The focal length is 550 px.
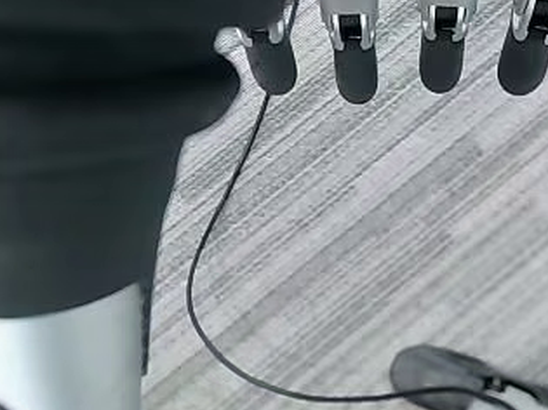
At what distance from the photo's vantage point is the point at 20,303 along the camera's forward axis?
2.79 inches

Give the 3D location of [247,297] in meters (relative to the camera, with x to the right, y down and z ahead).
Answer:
(-0.030, 0.109, 0.653)

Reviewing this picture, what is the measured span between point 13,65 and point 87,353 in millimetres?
44

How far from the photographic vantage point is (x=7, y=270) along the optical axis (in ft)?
0.218

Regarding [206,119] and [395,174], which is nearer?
[206,119]

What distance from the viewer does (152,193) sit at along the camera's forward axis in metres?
0.071

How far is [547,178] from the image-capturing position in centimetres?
58.0

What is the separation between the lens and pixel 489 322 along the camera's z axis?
566mm

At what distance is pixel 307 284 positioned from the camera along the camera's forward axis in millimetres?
634

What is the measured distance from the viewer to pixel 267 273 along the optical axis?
652 mm

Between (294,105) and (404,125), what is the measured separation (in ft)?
0.458

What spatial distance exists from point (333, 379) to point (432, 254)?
0.584 feet

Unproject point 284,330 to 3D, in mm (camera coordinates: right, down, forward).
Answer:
(12, 144, 632)

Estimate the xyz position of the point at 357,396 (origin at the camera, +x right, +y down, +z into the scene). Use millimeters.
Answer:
(91, 210, 594)

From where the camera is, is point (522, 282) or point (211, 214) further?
point (211, 214)

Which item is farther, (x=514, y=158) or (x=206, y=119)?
(x=514, y=158)

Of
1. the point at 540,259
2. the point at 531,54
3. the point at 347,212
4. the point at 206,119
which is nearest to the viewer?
the point at 206,119

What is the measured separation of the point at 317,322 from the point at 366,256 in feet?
0.306

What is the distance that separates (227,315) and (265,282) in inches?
2.35

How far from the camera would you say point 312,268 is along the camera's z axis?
636mm

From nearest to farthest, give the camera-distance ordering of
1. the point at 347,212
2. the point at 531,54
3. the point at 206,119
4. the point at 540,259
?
the point at 206,119, the point at 531,54, the point at 540,259, the point at 347,212

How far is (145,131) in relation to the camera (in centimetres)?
6.1
